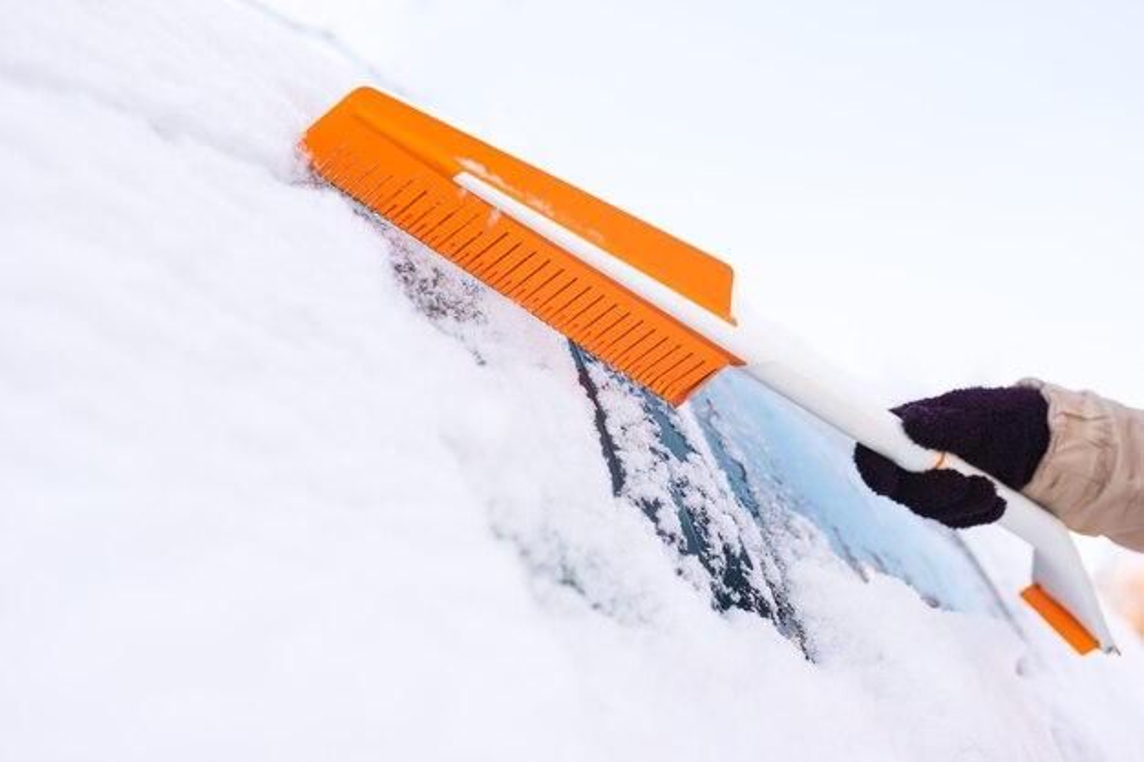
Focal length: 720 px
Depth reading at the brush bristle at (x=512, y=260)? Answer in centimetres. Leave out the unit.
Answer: 46.7
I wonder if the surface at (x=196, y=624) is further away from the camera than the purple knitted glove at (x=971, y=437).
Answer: No
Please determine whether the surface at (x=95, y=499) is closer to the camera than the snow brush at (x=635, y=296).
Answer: Yes
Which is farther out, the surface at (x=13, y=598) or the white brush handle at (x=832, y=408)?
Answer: white brush handle at (x=832, y=408)
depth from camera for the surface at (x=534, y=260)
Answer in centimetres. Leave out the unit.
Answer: 46.6
